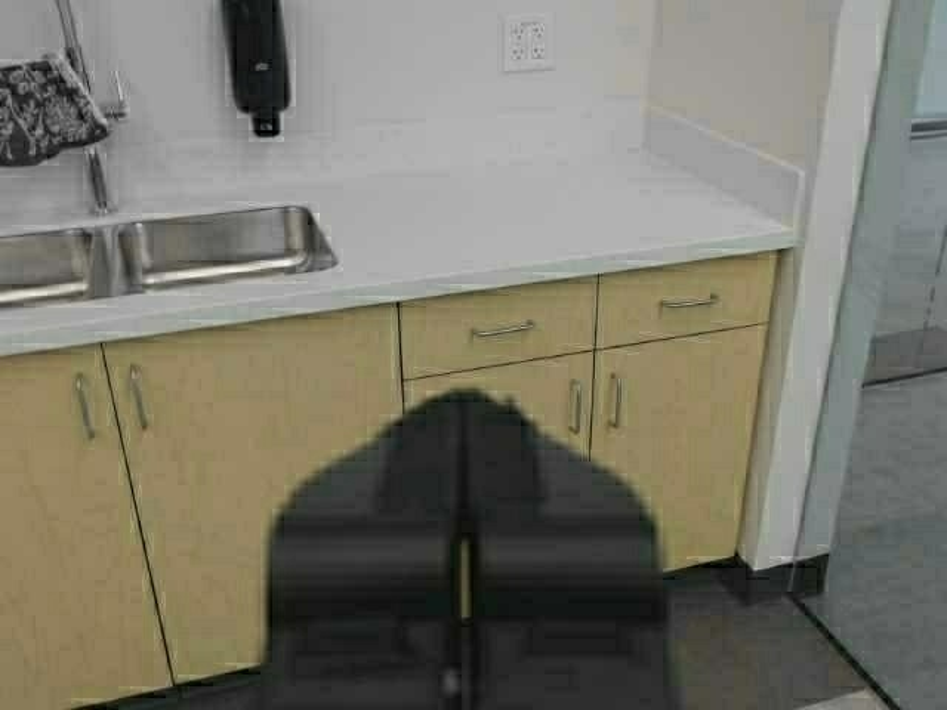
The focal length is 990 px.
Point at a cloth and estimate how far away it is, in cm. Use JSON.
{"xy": [45, 108], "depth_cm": 160.3}
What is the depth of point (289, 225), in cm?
178.5
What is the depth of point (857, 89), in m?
1.49
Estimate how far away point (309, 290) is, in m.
1.41
